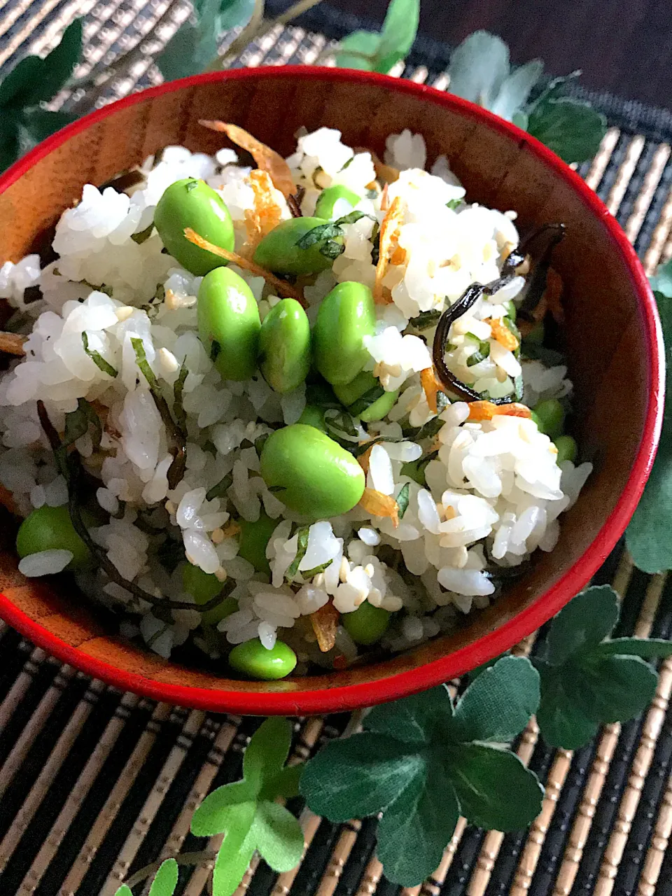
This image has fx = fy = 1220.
Q1. distance camera the orange shredded carrot strip at <246, 266>
Report lengths in cm. No need to be exact. Don't use digits.
A1. seventeen centimetres

Q2. If I'm looking through this camera, how far away is the green clover leaf at <432, 768>? Report lengths in cm. No need to be exact. Don't use digits.
A2. seventeen centimetres

Q3. Depth comparison between the point at <670, 234> and the green edamame bean at <229, 323>: which is farther?
A3. the point at <670, 234>

